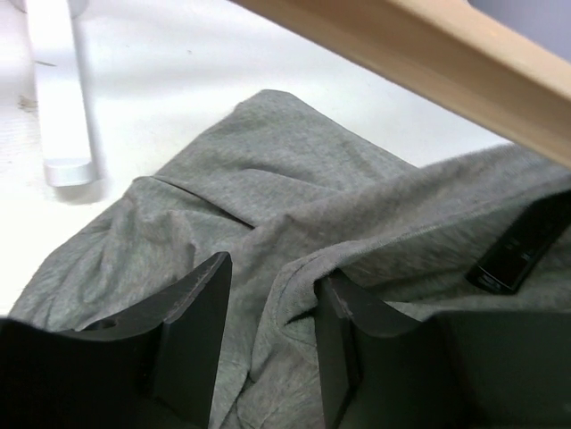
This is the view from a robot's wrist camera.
Query: Distance from camera to the spot at (204, 54): does it exceed 0.1 m? True or false?
Result: true
Query: Is it the case that the spot at (126, 63) is closer to the camera than the spot at (173, 258)? True or false?
Result: false
Query: Estimate, in the real 3D scene, the distance from the spot at (187, 323) to the spot at (135, 16). Answer in metres. Tell me briefly.
Result: About 0.333 m apart.
Query: closest to cam between the spot at (135, 16) and the spot at (67, 258)? Tell me briefly.
Result: the spot at (67, 258)
Query: Which one is closer to the lens, the spot at (187, 323) or the spot at (235, 365), in this image? Answer in a sentence.
Result: That's the spot at (187, 323).
Query: I'd like to know the distance between the spot at (173, 258) and the spot at (204, 54). Answer in metres. Tell me briefly.
Result: Around 0.218 m.
